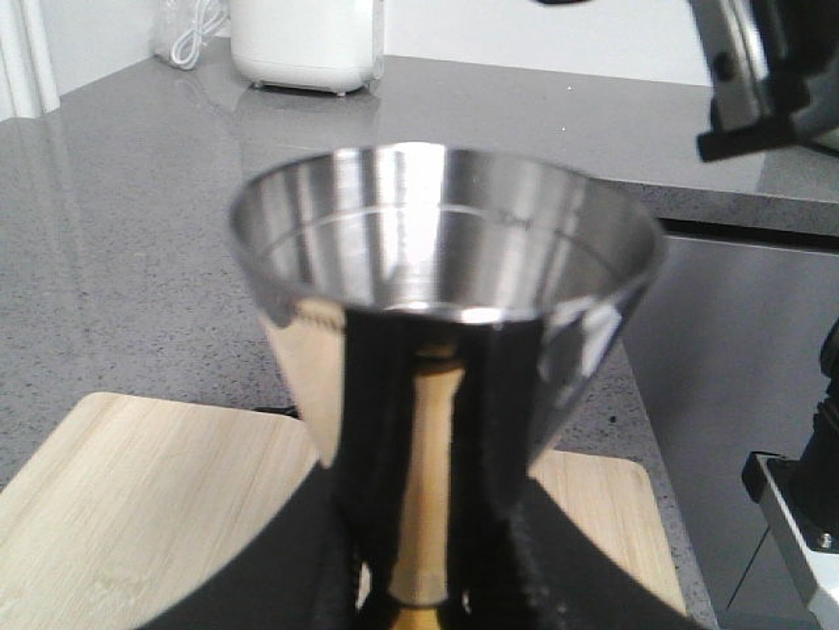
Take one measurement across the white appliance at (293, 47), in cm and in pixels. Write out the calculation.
True span ≈ 21.3 cm
Opposite edges: (231, 47), (382, 47)
Apparent span = 382 - 231 = 151 px
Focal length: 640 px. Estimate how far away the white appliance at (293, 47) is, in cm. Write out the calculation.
Depth = focal length × true span / apparent span = 640 × 21.3 / 151 = 90.3 cm
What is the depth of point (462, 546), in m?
0.076
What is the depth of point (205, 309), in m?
0.436
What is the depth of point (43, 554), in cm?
24.7
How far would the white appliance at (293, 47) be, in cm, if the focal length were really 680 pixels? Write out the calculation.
Depth = focal length × true span / apparent span = 680 × 21.3 / 151 = 95.9 cm
